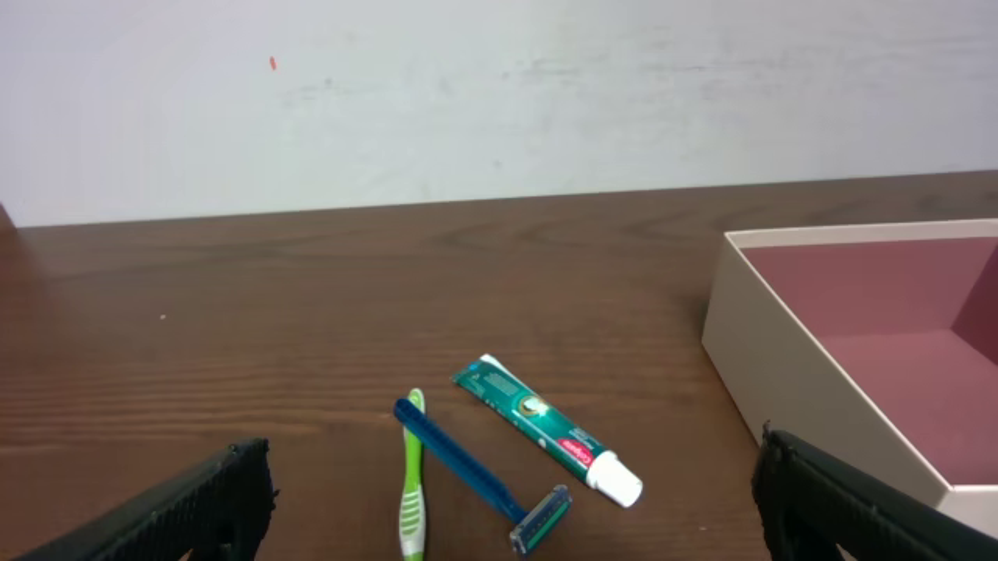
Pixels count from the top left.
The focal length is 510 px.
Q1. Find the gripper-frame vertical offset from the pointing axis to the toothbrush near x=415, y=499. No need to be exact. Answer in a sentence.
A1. That's 14 cm down, gripper frame.

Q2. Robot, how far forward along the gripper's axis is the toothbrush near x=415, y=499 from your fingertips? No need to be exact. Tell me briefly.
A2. 11 cm ahead.

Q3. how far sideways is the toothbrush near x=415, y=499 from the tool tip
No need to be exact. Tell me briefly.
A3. Approximately 4 cm left.

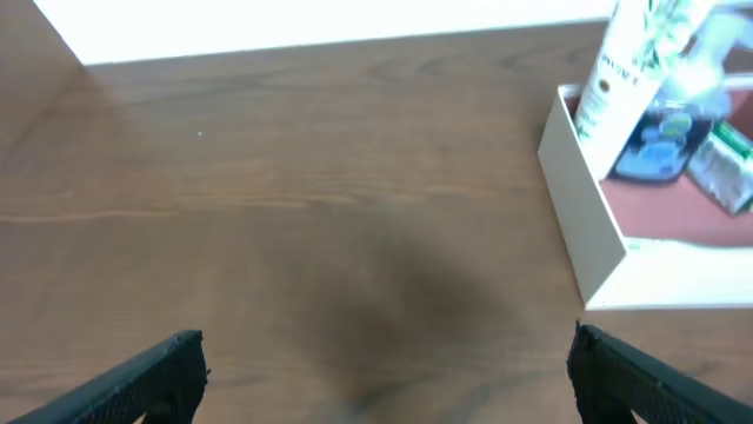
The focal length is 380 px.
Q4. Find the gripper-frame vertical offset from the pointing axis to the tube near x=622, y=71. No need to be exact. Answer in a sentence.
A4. That's 4 cm up, gripper frame.

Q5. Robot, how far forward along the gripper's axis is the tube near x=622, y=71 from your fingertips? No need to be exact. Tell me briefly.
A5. 24 cm ahead.

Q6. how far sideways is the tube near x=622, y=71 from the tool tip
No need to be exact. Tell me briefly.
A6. Approximately 19 cm right.

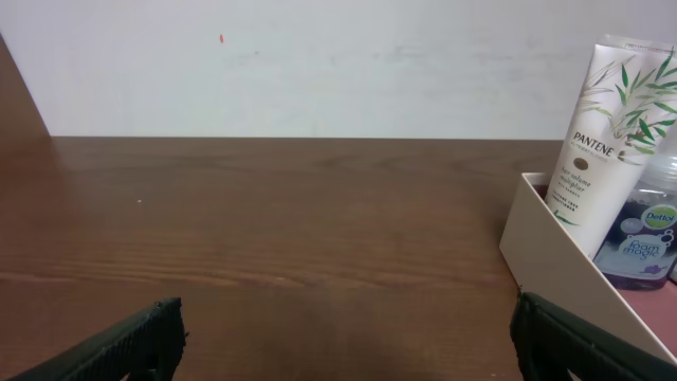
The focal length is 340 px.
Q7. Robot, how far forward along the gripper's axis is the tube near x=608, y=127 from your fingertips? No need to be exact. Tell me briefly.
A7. 16 cm ahead.

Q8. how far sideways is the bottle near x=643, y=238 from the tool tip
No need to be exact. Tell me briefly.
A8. Approximately 25 cm right.

